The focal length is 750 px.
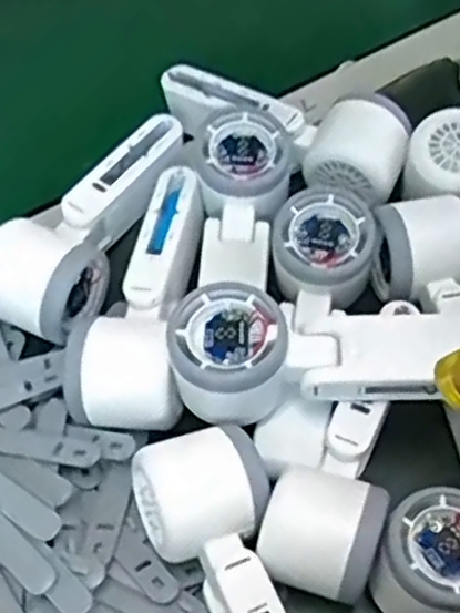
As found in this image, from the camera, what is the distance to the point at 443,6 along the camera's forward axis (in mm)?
1109

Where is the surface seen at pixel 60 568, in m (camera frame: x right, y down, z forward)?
(-0.079, 0.122, 0.343)

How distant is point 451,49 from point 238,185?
0.224 metres

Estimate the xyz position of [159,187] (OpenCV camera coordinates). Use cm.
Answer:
(-4.2, -6.9, 47.8)

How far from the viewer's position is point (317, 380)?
14.49 inches

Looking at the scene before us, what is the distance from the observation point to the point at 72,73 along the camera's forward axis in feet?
4.509

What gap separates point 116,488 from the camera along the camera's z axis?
390 millimetres

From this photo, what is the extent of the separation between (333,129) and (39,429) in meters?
0.252

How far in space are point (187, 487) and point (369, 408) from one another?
0.101 meters

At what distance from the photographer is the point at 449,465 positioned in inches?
15.87

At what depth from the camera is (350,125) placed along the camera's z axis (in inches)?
18.65

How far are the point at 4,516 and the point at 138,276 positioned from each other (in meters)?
0.145

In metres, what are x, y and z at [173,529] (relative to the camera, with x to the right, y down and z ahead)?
(-0.027, 0.106, 0.349)

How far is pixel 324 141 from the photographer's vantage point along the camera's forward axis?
0.484m

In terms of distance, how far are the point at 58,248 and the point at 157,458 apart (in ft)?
0.488

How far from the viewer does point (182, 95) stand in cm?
52.7

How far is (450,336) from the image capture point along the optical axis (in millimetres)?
381

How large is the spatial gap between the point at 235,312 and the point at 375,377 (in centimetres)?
7.6
